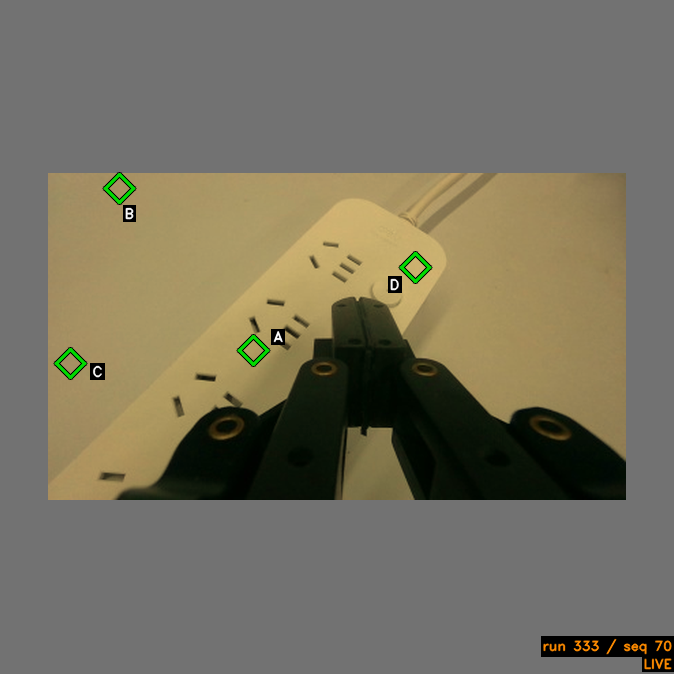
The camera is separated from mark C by 14.2 cm.
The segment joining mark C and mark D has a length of 17.5 cm.
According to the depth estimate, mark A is 12.1 cm from the camera.
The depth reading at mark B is 19.1 cm.
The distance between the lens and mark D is 14.9 cm.
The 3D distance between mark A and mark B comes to 16.4 cm.
